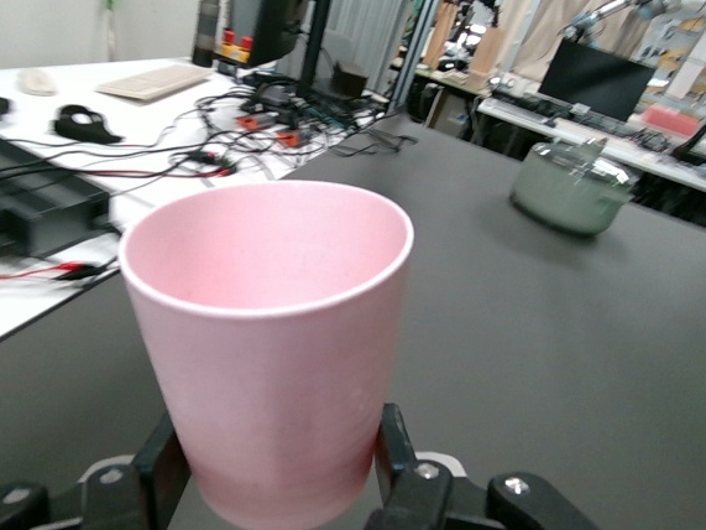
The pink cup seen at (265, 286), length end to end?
9.7 centimetres
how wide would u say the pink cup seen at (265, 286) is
5.7 centimetres
